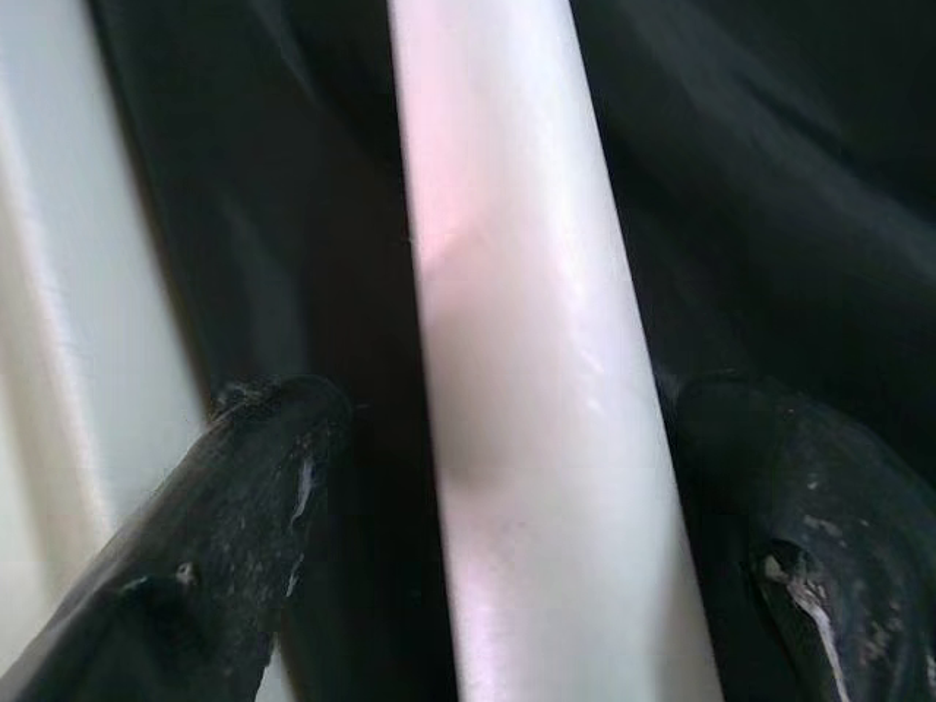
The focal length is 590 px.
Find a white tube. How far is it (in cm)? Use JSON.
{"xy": [576, 606], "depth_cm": 6.9}
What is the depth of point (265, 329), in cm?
11.0
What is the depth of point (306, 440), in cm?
7.7
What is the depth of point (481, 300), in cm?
8.2
